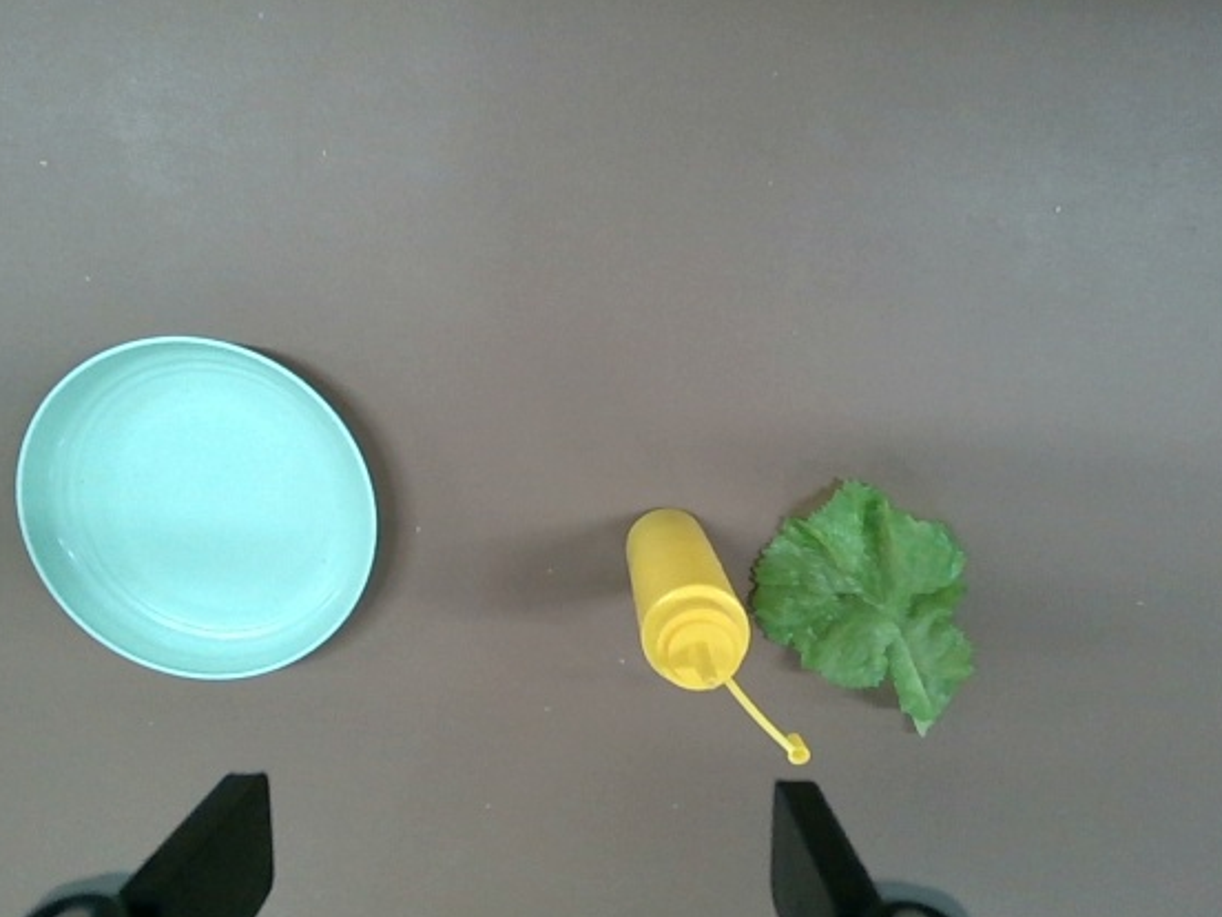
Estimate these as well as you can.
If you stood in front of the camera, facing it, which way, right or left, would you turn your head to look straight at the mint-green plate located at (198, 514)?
Right
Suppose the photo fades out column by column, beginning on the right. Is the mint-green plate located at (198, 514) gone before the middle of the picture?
No
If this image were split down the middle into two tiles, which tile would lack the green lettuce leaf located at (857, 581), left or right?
Left
